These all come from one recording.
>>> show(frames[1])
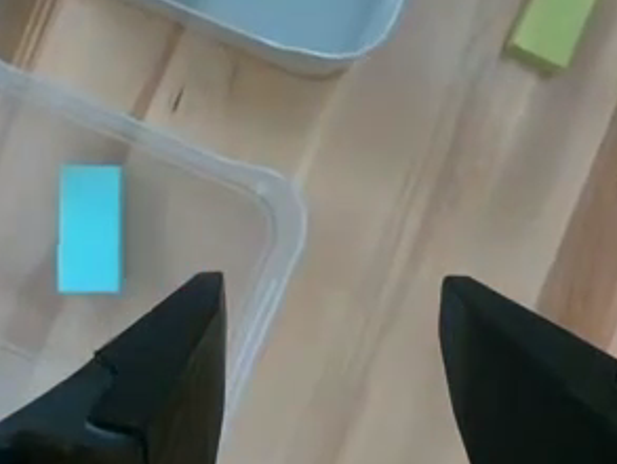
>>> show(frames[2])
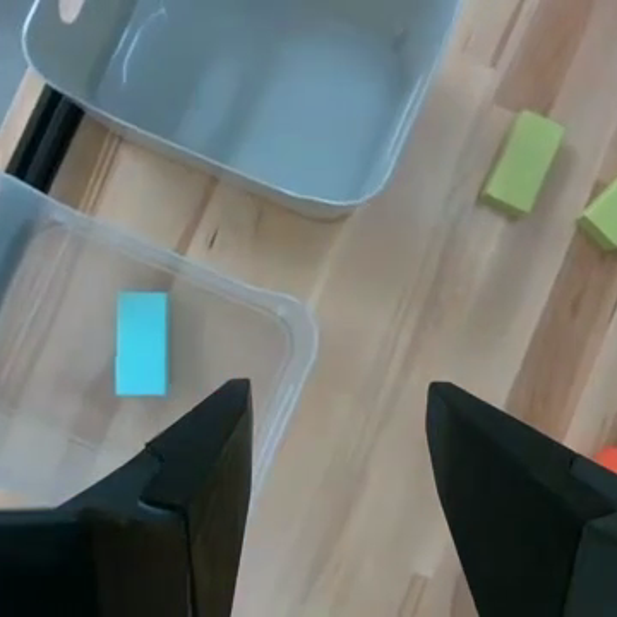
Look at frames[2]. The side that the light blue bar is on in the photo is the left.
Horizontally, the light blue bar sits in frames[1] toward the left.
